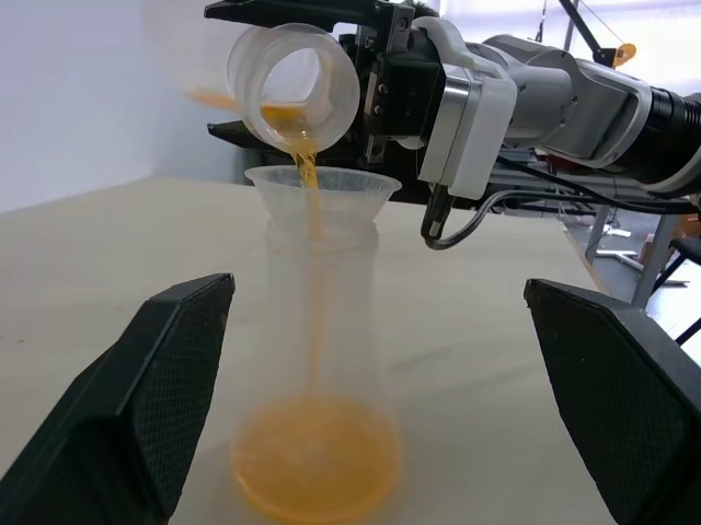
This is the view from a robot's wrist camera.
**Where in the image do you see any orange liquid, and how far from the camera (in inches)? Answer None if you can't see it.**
(315, 476), 9in

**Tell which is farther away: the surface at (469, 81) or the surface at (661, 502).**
The surface at (469, 81), I'd say.

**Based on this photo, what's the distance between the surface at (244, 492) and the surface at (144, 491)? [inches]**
It's about 6in.

